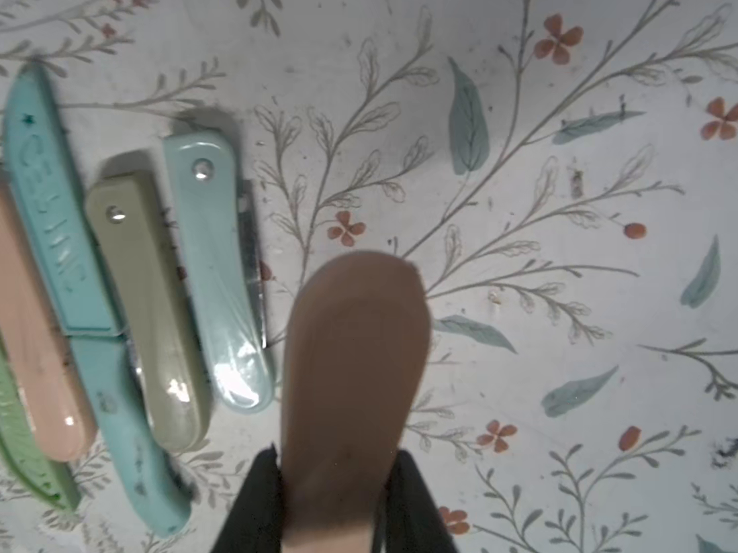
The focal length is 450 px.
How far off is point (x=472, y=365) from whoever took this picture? 18.6 cm
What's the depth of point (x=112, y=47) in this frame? 13.2 cm
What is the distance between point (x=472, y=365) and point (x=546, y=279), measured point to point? 4.2 cm
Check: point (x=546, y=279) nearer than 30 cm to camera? yep
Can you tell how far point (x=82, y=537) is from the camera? 20.4 cm
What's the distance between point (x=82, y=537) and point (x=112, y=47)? 19.3 cm
